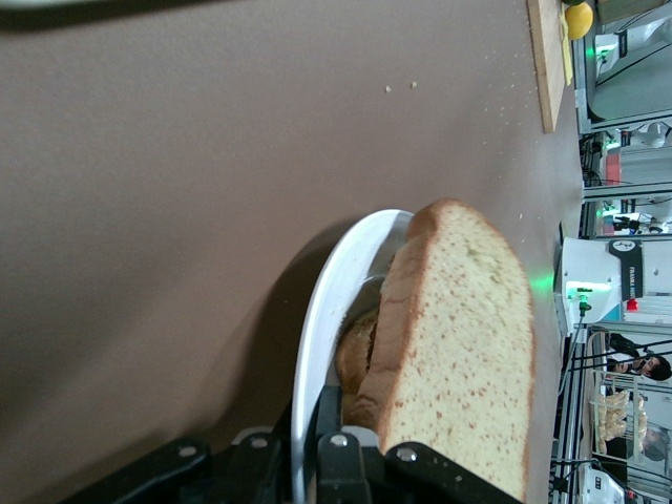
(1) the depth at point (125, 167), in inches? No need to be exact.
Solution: ~5 inches.
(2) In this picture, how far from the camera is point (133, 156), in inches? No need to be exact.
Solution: ~5 inches.
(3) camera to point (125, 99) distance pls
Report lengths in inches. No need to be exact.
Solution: ~5 inches.
